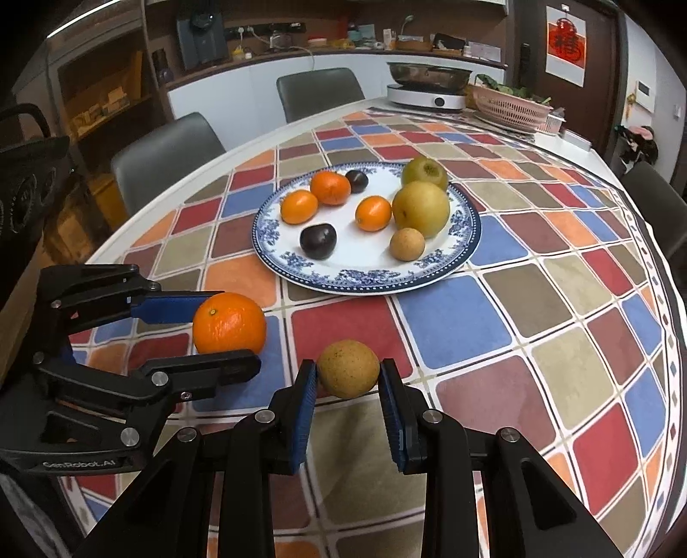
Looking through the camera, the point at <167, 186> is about 632 mm away.
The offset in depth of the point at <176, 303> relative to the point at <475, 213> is -103 mm.
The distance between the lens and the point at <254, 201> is 295 mm.
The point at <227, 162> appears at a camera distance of 414 mm.
